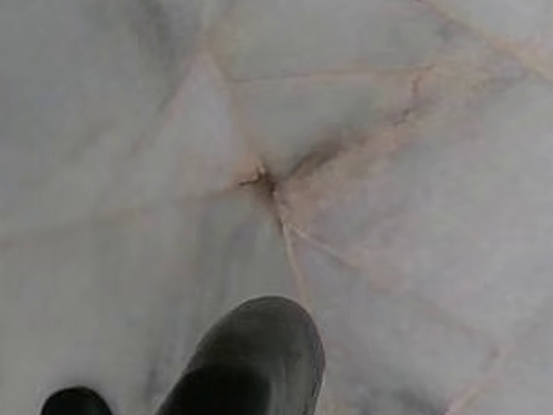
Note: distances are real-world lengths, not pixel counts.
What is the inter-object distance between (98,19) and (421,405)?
1.527ft

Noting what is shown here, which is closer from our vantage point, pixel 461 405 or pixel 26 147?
pixel 461 405

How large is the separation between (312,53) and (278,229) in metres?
0.163

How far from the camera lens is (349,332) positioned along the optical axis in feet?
2.105

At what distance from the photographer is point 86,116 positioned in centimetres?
72.1

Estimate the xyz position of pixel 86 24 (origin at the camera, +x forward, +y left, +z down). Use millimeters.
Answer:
(735, 175, -169)

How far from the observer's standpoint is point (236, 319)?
0.090 m

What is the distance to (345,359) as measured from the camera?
638 millimetres

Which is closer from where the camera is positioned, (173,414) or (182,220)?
(173,414)

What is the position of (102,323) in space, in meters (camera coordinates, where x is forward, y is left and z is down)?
(0.688, 0.158, 0.107)

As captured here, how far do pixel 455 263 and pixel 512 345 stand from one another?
0.086 metres

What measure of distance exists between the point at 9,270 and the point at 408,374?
382 millimetres

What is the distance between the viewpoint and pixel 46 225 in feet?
2.339

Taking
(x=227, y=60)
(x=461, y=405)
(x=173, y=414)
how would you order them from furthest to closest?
(x=227, y=60) → (x=461, y=405) → (x=173, y=414)

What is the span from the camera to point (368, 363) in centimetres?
63.4

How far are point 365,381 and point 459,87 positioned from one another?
0.274 m

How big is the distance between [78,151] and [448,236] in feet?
1.151

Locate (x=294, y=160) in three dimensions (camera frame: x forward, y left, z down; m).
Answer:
(0.675, -0.018, -0.042)

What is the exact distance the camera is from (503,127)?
639 mm

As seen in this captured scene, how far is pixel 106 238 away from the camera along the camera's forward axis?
699mm

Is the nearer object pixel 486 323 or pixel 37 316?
pixel 486 323

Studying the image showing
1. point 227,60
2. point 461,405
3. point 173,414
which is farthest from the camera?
point 227,60

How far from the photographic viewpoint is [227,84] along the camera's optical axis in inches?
27.46
